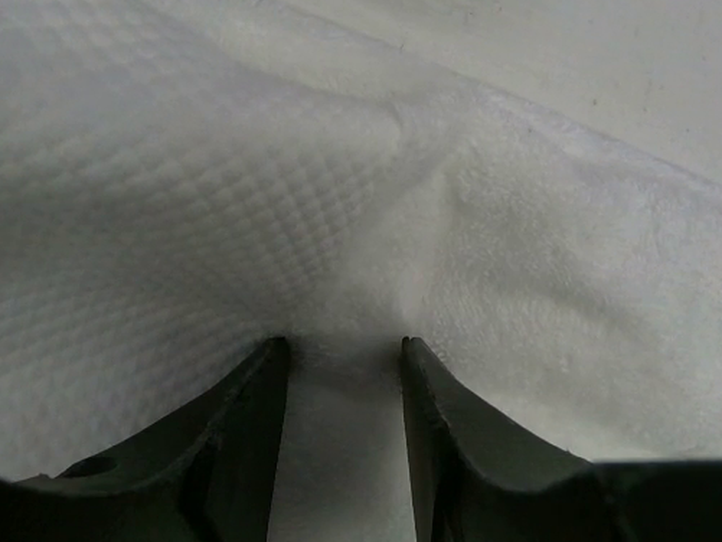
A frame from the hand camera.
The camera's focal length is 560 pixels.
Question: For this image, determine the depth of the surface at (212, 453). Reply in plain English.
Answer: Relative to the camera, the surface at (212, 453) sits at a depth of 8.0 centimetres.

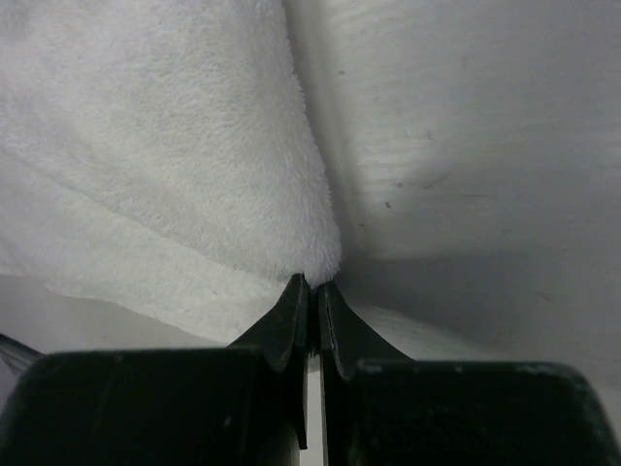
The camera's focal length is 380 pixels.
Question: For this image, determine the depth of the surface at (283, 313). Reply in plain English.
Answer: Relative to the camera, the surface at (283, 313) sits at a depth of 10.3 centimetres.

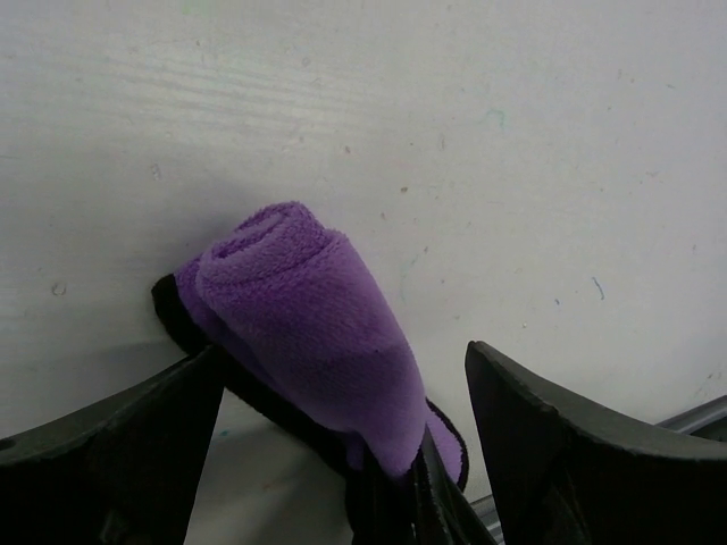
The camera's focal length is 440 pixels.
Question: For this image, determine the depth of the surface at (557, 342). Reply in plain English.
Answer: Relative to the camera, the surface at (557, 342) sits at a depth of 28.7 centimetres.

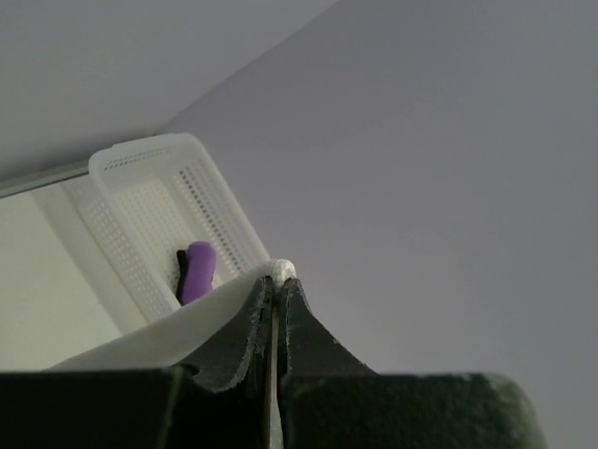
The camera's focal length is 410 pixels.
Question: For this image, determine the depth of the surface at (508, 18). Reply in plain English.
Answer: Relative to the camera, the surface at (508, 18) sits at a depth of 56.8 centimetres.

